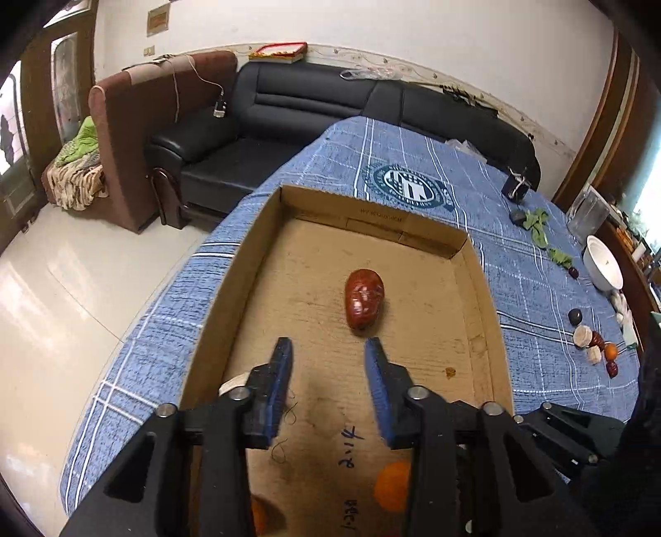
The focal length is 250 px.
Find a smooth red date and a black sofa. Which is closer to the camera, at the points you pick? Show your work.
Smooth red date: at (364, 304), depth ≈ 17.3 cm
Black sofa: at (298, 108), depth ≈ 112.7 cm
Compare the depths: 17.3 < 112.7
Closer: smooth red date
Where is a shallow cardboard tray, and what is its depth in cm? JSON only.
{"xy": [479, 289], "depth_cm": 20.7}
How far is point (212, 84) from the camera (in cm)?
104.4
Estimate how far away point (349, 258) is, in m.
0.23
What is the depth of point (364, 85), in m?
1.00
